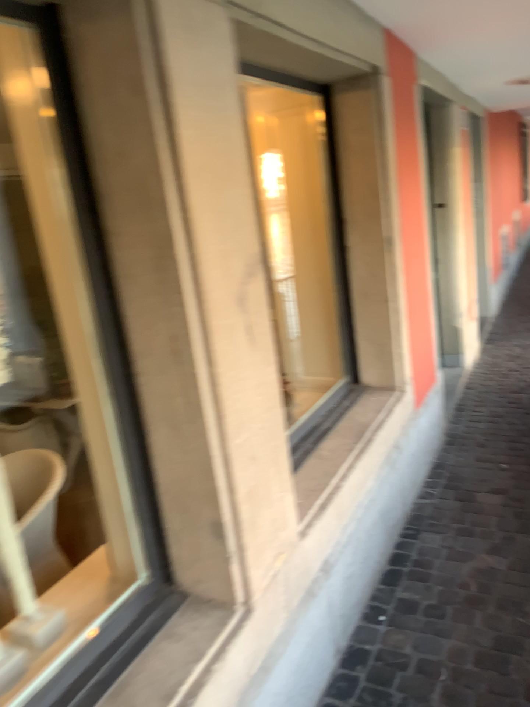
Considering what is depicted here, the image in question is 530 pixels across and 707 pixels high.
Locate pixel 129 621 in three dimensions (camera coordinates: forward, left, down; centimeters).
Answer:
(138, 32, 64)

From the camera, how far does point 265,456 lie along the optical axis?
1507 mm

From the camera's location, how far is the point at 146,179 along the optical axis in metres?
1.18

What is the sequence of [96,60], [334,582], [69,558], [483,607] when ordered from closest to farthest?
[96,60]
[334,582]
[483,607]
[69,558]

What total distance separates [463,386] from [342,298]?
6.05 feet

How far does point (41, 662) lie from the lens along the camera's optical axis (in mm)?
1373

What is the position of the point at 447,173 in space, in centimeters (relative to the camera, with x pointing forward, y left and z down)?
(427, -132, -130)

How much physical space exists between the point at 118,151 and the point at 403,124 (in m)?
2.03

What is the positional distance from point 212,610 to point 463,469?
192 centimetres

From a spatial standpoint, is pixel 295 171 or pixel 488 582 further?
pixel 295 171

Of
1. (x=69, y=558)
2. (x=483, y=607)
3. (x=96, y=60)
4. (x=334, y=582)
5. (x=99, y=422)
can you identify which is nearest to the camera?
(x=96, y=60)

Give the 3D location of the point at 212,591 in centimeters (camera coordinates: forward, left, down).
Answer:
(143, 13, 58)

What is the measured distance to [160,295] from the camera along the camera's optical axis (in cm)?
125

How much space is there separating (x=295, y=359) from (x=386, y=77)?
1377 mm

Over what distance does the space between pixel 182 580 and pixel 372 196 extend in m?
1.78

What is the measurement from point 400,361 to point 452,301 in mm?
2054

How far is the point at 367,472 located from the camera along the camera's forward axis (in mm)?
2238

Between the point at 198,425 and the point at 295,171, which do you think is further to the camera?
the point at 295,171

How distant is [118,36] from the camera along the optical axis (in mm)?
1113

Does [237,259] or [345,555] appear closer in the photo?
[237,259]

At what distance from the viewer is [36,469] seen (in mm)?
2965

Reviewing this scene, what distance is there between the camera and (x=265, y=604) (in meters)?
1.51

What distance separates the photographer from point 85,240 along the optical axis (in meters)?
1.27
